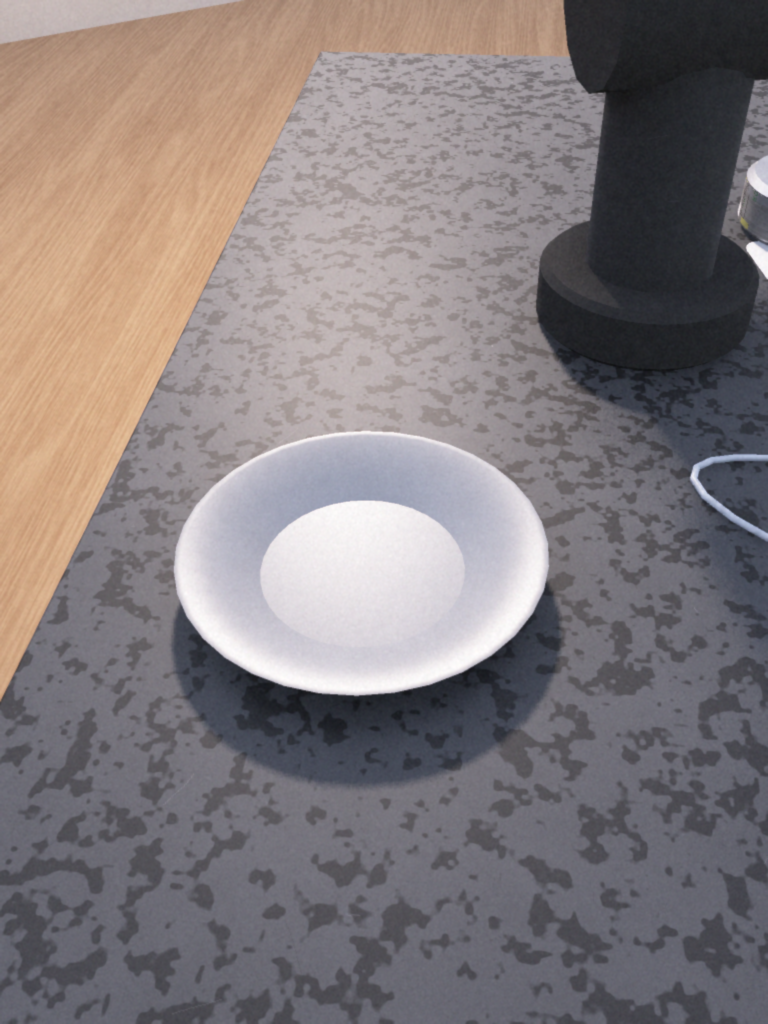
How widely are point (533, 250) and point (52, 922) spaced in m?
0.48

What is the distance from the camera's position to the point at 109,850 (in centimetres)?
33.9

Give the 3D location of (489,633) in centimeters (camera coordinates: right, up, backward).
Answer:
(4.0, -4.6, -38.6)

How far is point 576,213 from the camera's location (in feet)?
2.21

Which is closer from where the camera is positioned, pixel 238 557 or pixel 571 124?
pixel 238 557

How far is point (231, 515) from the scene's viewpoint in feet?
1.45

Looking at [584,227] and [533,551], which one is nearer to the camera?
[533,551]

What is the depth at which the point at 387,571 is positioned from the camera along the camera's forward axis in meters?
0.43

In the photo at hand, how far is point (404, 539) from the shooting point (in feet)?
1.45

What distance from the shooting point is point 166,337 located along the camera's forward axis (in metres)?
1.84

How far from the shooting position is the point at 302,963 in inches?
12.21

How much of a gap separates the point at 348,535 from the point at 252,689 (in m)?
0.09

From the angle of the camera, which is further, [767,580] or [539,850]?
[767,580]

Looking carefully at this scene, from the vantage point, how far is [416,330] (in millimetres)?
573

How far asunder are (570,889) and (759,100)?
707mm

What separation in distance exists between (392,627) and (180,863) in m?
0.12

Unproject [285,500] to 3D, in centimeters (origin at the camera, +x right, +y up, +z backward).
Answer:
(-4.4, 0.5, -45.5)
